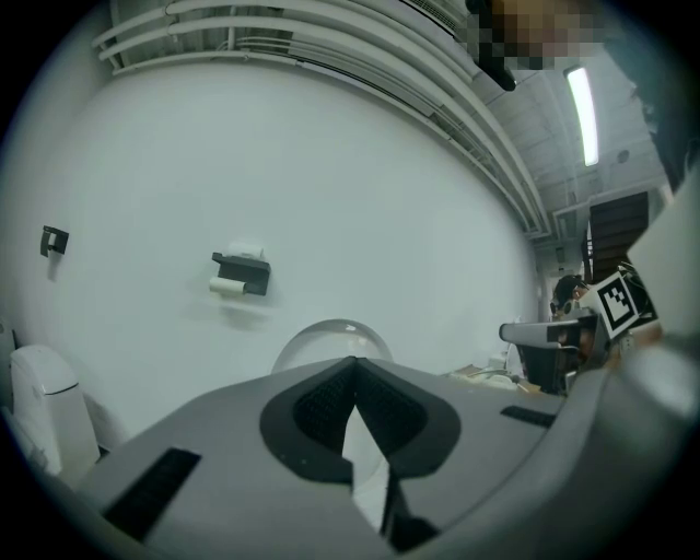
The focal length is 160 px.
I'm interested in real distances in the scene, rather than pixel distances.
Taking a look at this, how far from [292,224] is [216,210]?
287 mm

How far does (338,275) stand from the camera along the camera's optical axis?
62.1 cm

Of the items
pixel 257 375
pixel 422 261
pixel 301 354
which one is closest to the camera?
pixel 301 354

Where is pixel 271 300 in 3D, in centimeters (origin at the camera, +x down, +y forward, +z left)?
(7.0, 51.7, 27.0)

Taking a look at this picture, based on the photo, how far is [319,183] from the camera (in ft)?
2.067

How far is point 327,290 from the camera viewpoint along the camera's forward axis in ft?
1.961

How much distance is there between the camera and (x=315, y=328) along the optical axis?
379mm

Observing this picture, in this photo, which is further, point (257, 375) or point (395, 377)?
point (257, 375)

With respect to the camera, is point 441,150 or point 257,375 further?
point 441,150

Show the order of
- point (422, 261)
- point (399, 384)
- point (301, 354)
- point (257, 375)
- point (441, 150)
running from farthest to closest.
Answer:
point (441, 150) > point (422, 261) > point (257, 375) > point (301, 354) > point (399, 384)

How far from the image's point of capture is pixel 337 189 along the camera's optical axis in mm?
660

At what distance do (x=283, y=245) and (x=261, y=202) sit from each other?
0.186m

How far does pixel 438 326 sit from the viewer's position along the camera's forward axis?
813 millimetres

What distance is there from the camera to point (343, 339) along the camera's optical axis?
1.357 feet

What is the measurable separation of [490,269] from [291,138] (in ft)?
5.436

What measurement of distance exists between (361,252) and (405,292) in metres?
0.279

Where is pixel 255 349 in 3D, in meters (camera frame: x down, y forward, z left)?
(0.232, 0.475, 0.320)

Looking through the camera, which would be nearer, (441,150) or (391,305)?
(391,305)

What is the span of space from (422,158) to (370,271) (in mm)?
975

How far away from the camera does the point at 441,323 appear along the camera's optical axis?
827 mm

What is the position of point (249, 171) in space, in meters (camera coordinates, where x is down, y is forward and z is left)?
(-0.424, 0.516, 0.401)

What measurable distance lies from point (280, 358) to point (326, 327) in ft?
0.419

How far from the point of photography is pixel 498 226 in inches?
55.46
